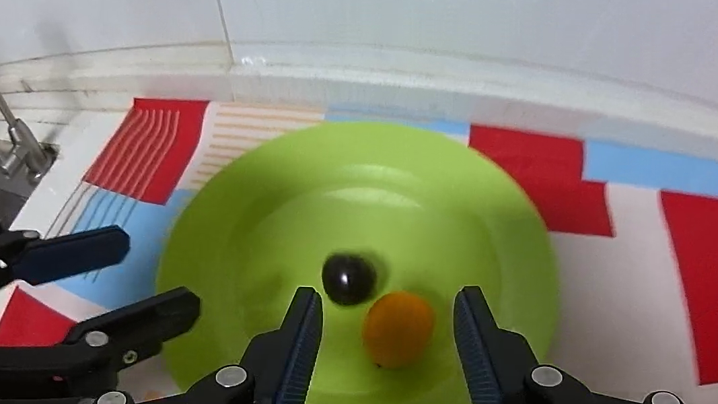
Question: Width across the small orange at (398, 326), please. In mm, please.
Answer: Close to 31 millimeters.

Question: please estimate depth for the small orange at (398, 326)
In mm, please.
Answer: 177 millimeters or so.

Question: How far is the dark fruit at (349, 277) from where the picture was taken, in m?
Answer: 0.201 meters from the camera.

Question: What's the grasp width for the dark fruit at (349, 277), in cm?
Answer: My estimate is 2.8 centimeters.

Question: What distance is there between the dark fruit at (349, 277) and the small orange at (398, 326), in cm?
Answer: Just about 3.8 centimeters.

